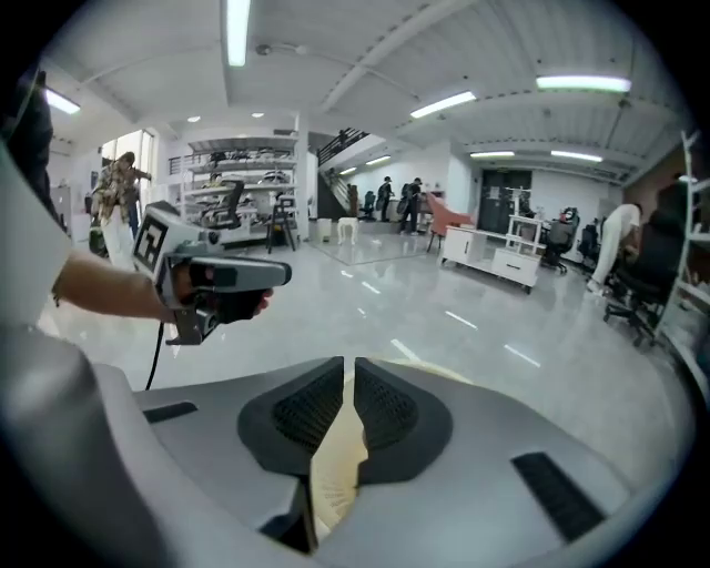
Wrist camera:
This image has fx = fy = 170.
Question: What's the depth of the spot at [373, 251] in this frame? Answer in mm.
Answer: 2292 millimetres

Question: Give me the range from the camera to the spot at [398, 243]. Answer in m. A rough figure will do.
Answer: 2.98 metres

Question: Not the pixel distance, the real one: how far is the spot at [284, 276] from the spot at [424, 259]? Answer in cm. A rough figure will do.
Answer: 209 centimetres

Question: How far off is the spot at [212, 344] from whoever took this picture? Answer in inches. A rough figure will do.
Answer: 23 inches

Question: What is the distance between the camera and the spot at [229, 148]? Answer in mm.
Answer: 2149 millimetres

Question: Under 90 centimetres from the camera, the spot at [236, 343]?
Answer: yes

